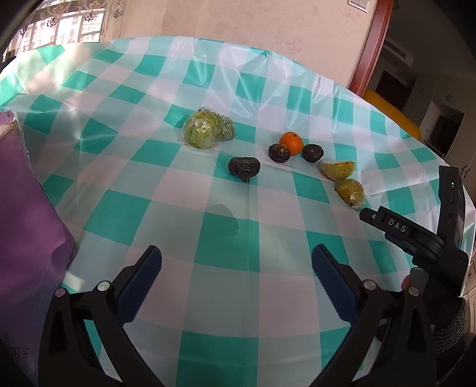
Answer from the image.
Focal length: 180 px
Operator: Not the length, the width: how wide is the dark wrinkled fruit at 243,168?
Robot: Maybe 3.6 centimetres.
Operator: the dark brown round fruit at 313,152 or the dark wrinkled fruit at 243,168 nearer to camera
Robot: The dark wrinkled fruit.
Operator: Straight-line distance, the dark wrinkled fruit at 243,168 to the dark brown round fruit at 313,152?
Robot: Close to 16.9 centimetres.
